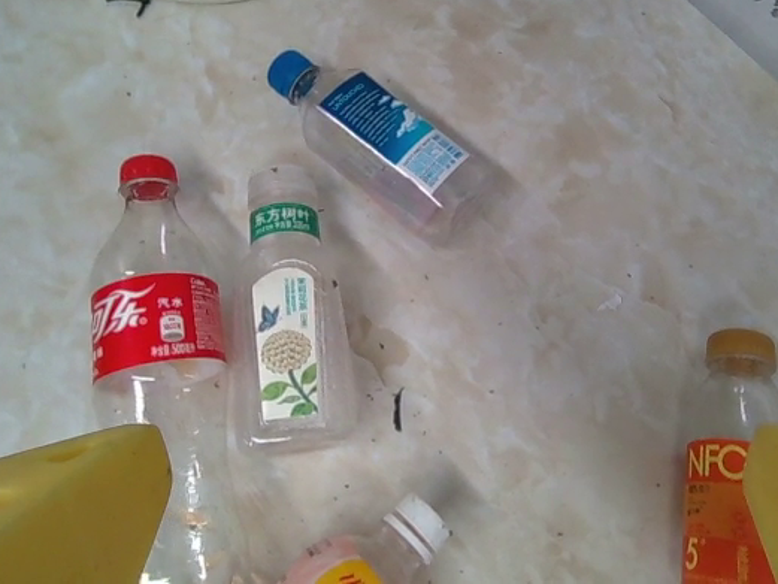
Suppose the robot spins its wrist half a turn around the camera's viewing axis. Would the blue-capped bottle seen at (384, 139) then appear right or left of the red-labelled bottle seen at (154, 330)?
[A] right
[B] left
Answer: [B]
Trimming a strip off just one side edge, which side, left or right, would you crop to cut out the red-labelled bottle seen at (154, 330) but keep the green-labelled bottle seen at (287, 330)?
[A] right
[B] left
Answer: [B]
